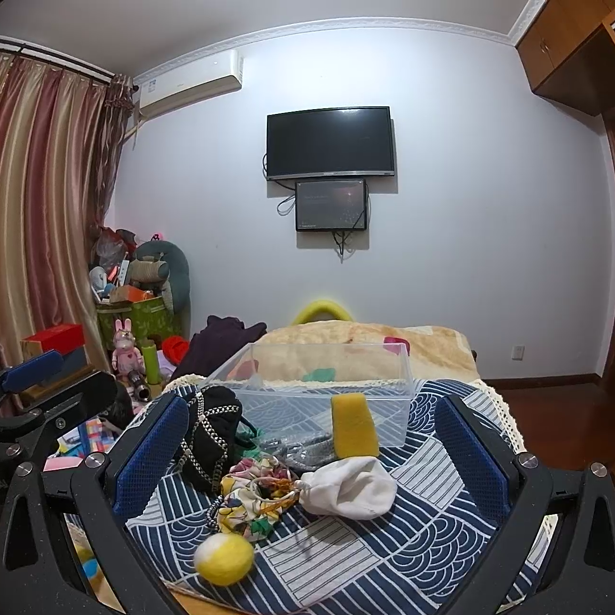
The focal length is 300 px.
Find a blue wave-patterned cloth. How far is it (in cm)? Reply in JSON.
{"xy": [433, 551], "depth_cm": 16.8}
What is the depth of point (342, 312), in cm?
171.3
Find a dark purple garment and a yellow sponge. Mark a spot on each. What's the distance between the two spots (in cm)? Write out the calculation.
Dark purple garment: at (223, 336), depth ≈ 96.7 cm
Yellow sponge: at (356, 437), depth ≈ 25.9 cm
Offset across the image ≈ 33.7 cm
Depth offset = 96.7 − 25.9 = 70.8 cm
Total distance = √(offset across the image² + depth offset²) = √(33.7² + 70.8²) = 78.4 cm
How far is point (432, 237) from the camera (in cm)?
152.6
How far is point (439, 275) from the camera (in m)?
1.569
